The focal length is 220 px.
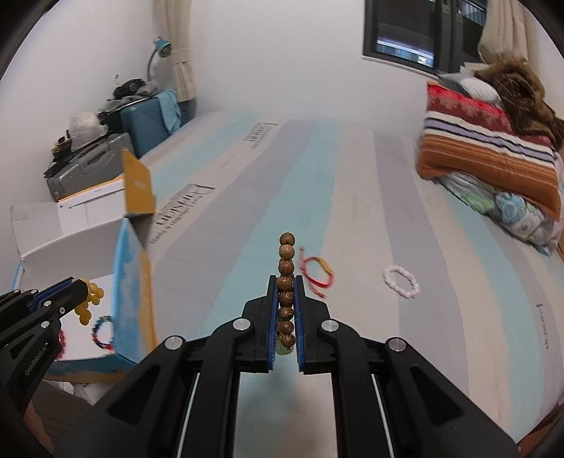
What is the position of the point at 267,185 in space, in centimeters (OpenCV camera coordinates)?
(-6.0, -12.6, 61.2)

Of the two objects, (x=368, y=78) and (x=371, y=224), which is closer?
(x=371, y=224)

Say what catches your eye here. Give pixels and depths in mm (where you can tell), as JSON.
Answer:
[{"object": "open box", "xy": [132, 282], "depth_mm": 250}, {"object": "striped bed", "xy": [352, 211], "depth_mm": 536}, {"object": "wooden bead bracelet", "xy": [286, 267]}]

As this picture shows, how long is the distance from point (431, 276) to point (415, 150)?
75.5cm

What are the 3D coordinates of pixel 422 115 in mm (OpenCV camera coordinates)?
(718, -615, 881)

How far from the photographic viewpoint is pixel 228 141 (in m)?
0.863

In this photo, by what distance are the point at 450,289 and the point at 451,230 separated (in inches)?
9.45

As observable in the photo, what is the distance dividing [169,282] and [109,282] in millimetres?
148

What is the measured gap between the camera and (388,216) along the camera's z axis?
0.529m

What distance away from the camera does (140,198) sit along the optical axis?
37.8 centimetres

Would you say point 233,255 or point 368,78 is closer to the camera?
point 233,255

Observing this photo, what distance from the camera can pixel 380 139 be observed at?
92.1cm

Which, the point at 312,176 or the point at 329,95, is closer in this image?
the point at 312,176

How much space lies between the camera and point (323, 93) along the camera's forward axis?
96.4 centimetres

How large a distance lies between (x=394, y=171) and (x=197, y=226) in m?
0.701

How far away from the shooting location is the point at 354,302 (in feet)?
1.084

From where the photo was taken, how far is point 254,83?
3.251ft

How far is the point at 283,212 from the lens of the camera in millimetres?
516
